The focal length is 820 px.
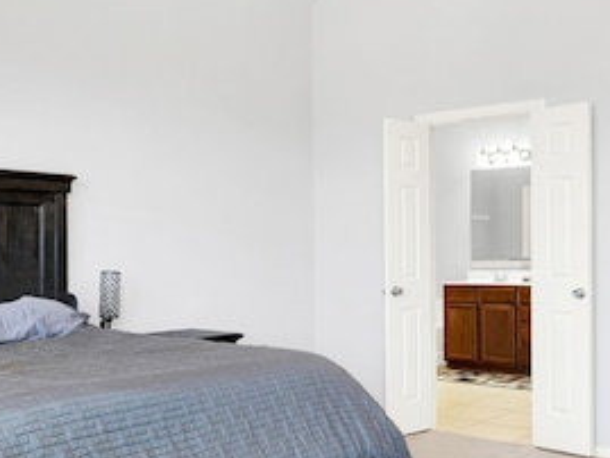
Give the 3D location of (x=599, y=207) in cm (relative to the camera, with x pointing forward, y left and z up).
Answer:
(460, -171, 13)

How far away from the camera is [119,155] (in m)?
5.03

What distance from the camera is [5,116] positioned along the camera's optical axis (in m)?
4.56

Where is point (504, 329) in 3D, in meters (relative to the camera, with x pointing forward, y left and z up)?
(7.59, -1.90, -0.96)

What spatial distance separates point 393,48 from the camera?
573cm

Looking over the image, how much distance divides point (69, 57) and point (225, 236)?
1.47m

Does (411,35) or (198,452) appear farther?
(411,35)

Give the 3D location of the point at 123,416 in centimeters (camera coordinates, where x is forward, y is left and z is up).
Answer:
(238, 51, -54)

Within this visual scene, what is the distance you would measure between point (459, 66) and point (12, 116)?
2688mm

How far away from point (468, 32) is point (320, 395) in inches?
127

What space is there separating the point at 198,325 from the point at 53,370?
2.52 metres

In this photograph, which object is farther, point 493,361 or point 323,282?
point 493,361

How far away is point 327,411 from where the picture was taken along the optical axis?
2.84 metres

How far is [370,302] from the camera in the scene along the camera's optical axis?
577 centimetres

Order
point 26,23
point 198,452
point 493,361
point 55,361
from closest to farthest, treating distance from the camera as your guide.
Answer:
point 198,452 → point 55,361 → point 26,23 → point 493,361

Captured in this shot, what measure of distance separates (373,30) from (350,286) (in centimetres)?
182

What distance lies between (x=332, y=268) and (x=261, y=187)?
0.80 metres

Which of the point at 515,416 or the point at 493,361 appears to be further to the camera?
the point at 493,361

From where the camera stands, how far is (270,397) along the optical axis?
2723 mm

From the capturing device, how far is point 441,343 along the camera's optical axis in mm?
8212

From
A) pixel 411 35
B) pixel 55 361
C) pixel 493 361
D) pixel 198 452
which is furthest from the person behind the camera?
pixel 493 361

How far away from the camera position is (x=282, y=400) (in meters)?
2.75

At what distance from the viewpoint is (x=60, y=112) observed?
4786mm
